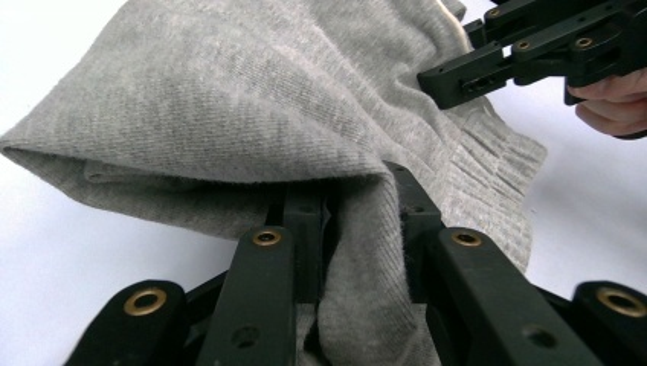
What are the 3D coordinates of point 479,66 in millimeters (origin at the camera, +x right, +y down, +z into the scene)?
(76, -57, 161)

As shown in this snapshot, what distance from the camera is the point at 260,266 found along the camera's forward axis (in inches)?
2.53

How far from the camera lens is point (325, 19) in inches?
5.87

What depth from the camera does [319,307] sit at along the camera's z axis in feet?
0.276

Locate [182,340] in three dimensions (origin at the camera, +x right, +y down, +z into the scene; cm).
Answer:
(-2.6, 2.9, 6.1)

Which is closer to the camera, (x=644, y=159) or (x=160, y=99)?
(x=160, y=99)

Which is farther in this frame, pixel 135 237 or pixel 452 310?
pixel 135 237

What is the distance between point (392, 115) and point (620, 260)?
0.210m

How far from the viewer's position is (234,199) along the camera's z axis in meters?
0.103

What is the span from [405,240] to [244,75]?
0.185ft

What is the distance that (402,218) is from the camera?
8.2 centimetres

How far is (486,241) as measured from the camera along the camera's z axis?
72mm

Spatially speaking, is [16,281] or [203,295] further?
[16,281]

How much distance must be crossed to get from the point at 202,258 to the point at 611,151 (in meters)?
0.361

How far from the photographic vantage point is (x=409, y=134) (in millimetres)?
163

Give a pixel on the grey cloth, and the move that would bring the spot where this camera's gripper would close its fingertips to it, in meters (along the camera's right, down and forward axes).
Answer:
(229,92), offset (-0.032, -0.029, -0.036)

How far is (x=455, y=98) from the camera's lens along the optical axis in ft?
0.568

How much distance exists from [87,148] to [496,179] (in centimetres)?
19.2
